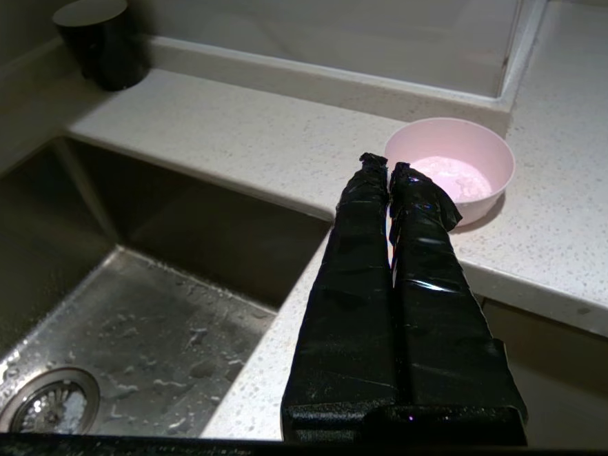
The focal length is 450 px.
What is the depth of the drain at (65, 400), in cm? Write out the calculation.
True span ≈ 11.0 cm
Edges: (11, 399), (98, 402)
Apparent span = sqrt((98 - 11)^2 + (402 - 399)^2) = 87 px
Distance = focal length * true span / apparent span = 450 * 11.0 / 87 = 56.9 cm
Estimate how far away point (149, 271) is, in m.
0.65
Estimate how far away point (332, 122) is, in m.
0.53
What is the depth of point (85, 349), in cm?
58.7
